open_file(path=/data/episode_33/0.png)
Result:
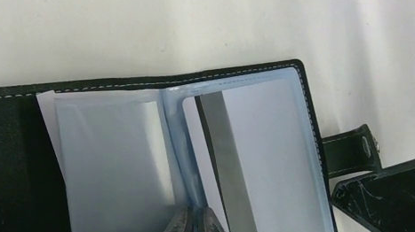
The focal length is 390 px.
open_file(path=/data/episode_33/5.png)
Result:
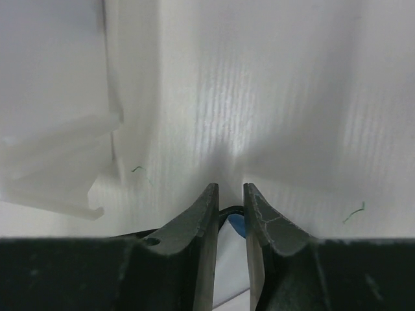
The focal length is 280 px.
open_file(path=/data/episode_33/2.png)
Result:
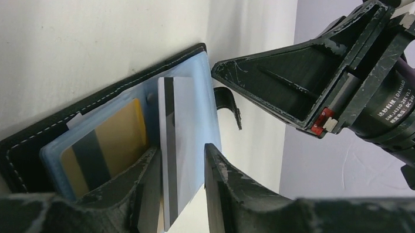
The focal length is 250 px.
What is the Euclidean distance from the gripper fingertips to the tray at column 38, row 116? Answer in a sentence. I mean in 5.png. Measured from the fingertips, the tray at column 38, row 116 is 9.4 centimetres away.
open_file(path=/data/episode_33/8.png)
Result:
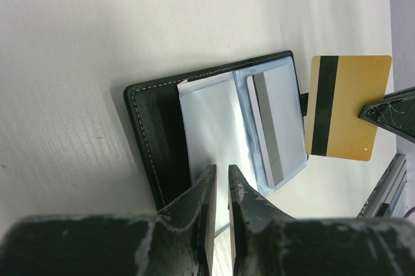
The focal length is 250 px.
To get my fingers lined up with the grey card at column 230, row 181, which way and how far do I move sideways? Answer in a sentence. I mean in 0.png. Centering the tool tip on the grey card at column 230, row 181 calls for a sideways translation of 1.4 centimetres to the right.
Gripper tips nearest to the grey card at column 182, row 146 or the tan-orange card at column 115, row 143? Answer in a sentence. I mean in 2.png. Measured against the grey card at column 182, row 146 and the tan-orange card at column 115, row 143, the gripper tips sit closer to the grey card.
